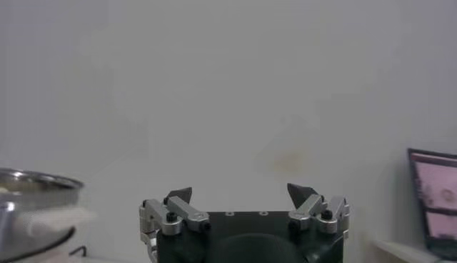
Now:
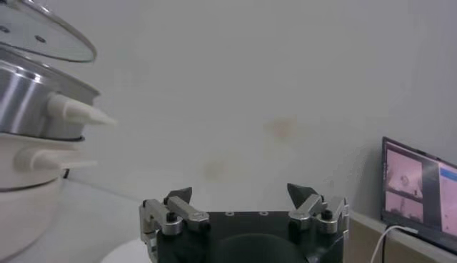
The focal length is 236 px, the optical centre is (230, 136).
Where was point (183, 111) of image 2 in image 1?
[186, 166]
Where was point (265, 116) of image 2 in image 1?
[270, 154]
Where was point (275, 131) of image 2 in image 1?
[284, 166]
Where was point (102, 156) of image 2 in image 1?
[117, 226]
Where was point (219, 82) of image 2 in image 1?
[217, 130]
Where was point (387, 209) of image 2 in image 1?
[433, 234]
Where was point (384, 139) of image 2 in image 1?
[409, 150]
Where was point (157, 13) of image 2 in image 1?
[147, 78]
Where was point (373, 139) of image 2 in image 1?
[396, 153]
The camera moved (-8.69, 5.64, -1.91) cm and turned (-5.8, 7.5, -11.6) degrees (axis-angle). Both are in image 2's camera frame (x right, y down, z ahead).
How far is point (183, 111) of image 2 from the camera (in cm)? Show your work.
Match in image 1: (186, 166)
Lens distortion: small
Without the rotation = (186, 166) rotated by (5.8, -7.5, 11.6) degrees = (151, 130)
Disparity in x = 151 − 183 = -32 px
Pixels from centre = 151 − 230 = -79 px
Depth = (focal length × move right − pixels from centre × move ahead) / disparity = (236 × (-8.69) − (-79) × (-1.91)) / (-32) = (-2050.84 − 150.89) / (-32) = -2201.73 / (-32) = 68.8 cm
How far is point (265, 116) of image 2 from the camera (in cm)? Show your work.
Match in image 1: (270, 154)
Lens distortion: small
Without the rotation = (270, 154) rotated by (5.8, -7.5, 11.6) degrees = (237, 135)
Disparity in x = 237 − 265 = -28 px
Pixels from centre = 237 − 230 = 7 px
Depth = (focal length × move right − pixels from centre × move ahead) / disparity = (236 × (-8.69) − 7 × (-1.91)) / (-28) = (-2050.84 − (-13.37)) / (-28) = -2037.47 / (-28) = 72.8 cm
